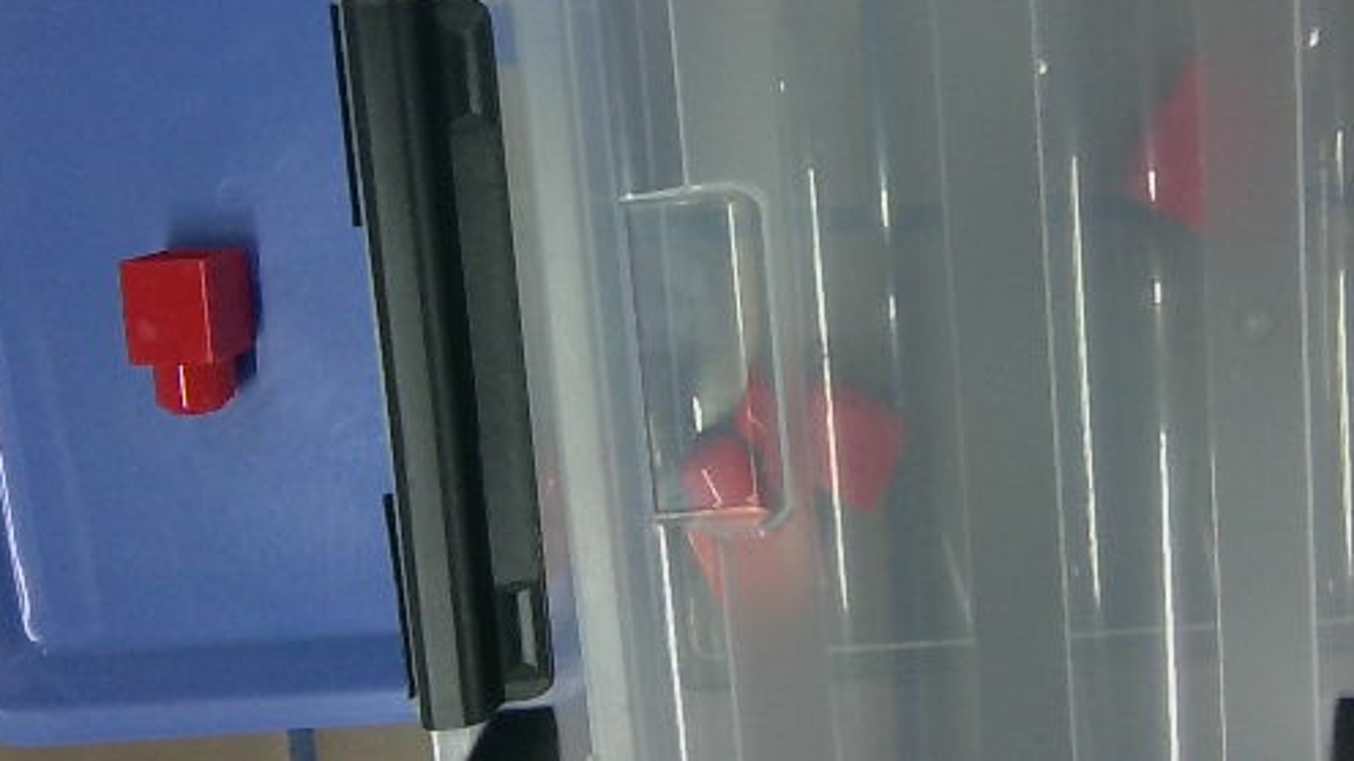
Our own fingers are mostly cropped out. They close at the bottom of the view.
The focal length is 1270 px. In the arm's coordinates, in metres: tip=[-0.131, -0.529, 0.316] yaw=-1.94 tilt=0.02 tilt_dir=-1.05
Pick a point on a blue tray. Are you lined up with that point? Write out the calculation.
Blue tray: pixel (173, 576)
Spot straight below the gripper: (869, 346)
Offset right in the image ≈ -0.269 m
Offset up in the image ≈ -0.085 m
Image right, in the arm's axes = (cos(yaw), sin(yaw)) = (cos(-1.94), sin(-1.94)) = (-0.361, -0.933)
Image up, in the arm's axes = (-sin(yaw), cos(yaw)) = (0.933, -0.361)
Move = offset right · image right + offset up · image up = -0.269 · (-0.361, -0.933) + (-0.085) · (0.933, -0.361) = (0.018, 0.282) m
Goal = tip + move = (-0.131, -0.529) + (0.018, 0.282) = (-0.113, -0.247) m
Distance to move = √(0.018² + 0.282²) = 0.283 m
Lined up (within 0.02 m)? 0.283 ≥ 0.02, so no
